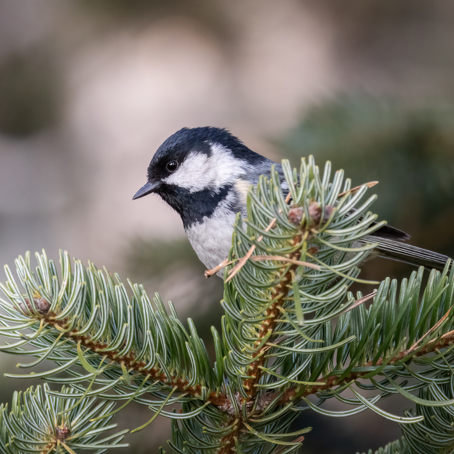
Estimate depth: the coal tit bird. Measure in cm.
About 18.7 centimeters.
